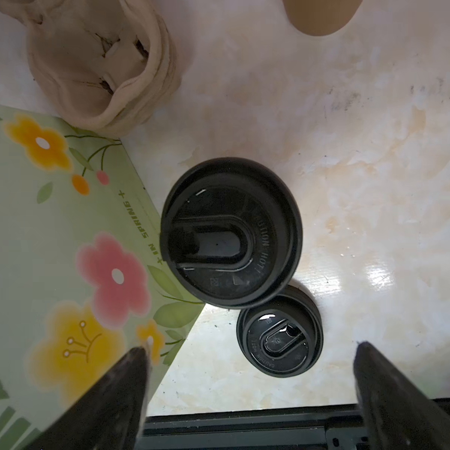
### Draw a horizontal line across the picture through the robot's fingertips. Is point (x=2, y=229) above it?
yes

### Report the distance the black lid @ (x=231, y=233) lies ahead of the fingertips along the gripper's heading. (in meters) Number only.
0.059

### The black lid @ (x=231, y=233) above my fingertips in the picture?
yes

